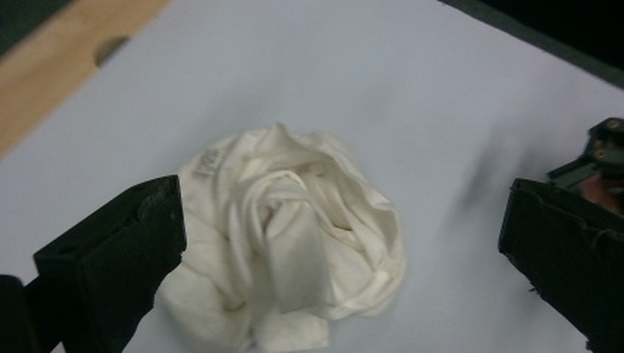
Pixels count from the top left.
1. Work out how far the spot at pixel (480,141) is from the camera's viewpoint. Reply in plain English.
The camera is 12.3 inches from the spot at pixel (480,141).
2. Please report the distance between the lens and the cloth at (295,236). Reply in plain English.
Maybe 7.4 inches.
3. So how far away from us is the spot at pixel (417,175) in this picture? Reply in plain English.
Roughly 11.5 inches.
